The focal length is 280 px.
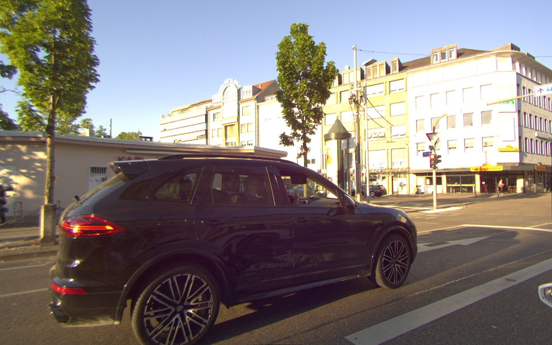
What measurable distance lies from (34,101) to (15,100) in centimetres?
41

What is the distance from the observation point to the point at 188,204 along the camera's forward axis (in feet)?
8.62

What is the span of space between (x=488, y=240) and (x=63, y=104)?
486 inches

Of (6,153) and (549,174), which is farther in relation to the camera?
(549,174)

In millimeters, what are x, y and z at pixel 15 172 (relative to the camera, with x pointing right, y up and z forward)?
(-12935, 100, 13950)

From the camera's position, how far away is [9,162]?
13.9 metres

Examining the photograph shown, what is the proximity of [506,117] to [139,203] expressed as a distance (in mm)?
42830

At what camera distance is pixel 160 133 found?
71.2 m

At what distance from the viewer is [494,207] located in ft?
51.6

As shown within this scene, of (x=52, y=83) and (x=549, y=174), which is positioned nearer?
(x=52, y=83)

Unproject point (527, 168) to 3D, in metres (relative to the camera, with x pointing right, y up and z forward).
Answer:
(31.75, 0.70, 36.04)

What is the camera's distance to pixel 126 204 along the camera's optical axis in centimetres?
242

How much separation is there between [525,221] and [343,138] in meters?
7.66

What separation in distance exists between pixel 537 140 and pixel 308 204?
4964 cm

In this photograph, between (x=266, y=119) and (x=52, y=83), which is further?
(x=266, y=119)

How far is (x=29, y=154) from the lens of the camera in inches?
553

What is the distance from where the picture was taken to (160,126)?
7110 cm

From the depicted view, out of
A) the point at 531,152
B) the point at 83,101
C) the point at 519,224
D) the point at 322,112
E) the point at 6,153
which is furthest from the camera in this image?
the point at 531,152

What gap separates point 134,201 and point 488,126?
1648 inches

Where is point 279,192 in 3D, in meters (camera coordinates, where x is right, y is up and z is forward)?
(0.03, -0.27, 4.34)

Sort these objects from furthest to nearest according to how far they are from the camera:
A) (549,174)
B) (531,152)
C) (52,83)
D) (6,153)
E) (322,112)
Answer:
(549,174) > (531,152) > (6,153) > (322,112) > (52,83)

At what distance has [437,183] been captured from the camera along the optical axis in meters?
37.2

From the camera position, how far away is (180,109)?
222 feet
